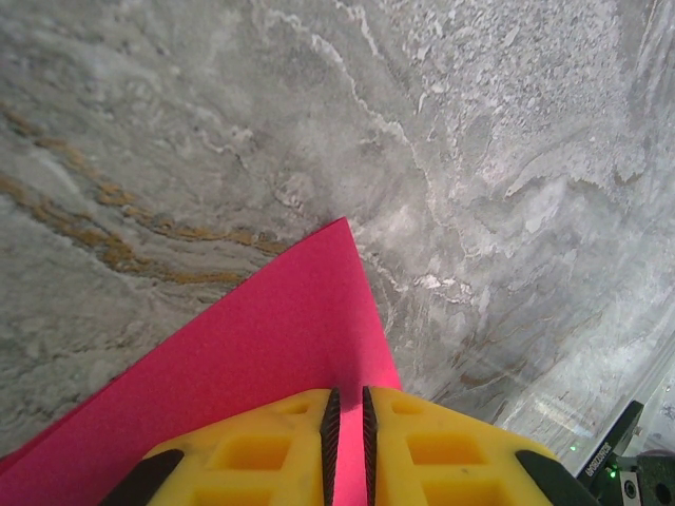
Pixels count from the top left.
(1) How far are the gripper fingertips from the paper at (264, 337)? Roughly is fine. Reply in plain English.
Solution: That's about 3 cm.
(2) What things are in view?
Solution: A sheet of paper, a marbled stone-look surface, gripper jaws, and part of some black equipment at the right edge.
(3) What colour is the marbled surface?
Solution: It is mostly grey, with whitish and brownish-orange veins.
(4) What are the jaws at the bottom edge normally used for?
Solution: They are used for gripping and picking up objects.
